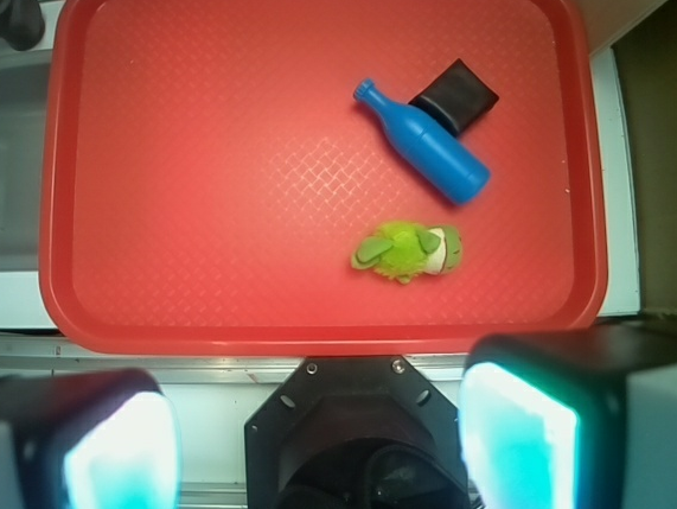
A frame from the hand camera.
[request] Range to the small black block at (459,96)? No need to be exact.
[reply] 27 centimetres.
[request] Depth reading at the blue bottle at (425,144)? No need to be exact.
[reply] 26 centimetres.
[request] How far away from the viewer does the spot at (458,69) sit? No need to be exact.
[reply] 27 centimetres.
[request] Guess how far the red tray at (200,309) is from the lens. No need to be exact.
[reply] 28 centimetres.
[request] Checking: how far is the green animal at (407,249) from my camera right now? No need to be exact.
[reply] 25 centimetres.
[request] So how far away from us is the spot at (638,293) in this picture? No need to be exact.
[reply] 30 centimetres.
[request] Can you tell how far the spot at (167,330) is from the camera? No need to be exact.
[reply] 27 centimetres.
